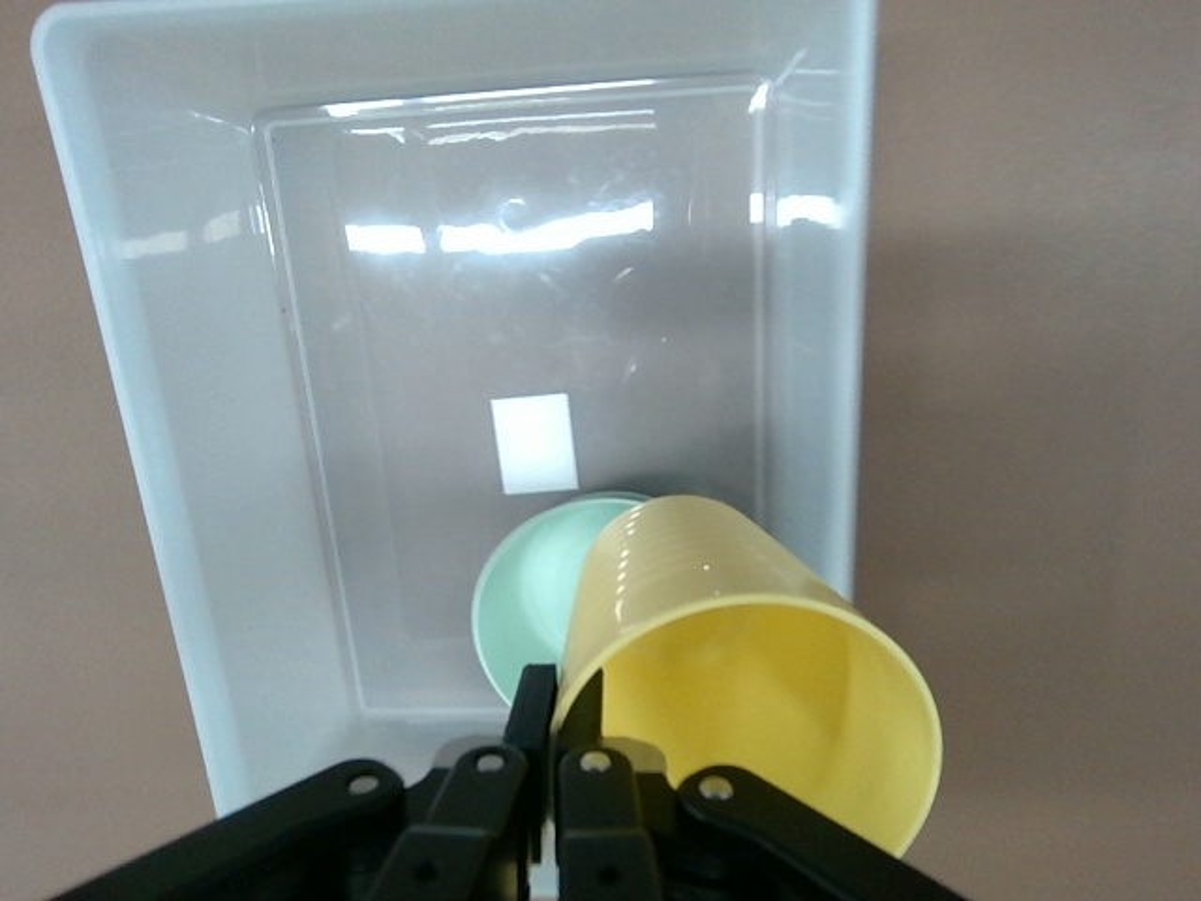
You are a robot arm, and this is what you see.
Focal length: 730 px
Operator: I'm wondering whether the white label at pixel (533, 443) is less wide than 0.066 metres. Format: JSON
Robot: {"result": true}
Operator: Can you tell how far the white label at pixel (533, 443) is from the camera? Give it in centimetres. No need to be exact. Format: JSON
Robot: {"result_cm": 34}
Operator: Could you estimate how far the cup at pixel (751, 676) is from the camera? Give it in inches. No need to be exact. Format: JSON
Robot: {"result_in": 8}
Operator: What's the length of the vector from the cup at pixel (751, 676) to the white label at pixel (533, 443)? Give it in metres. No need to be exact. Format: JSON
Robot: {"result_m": 0.17}
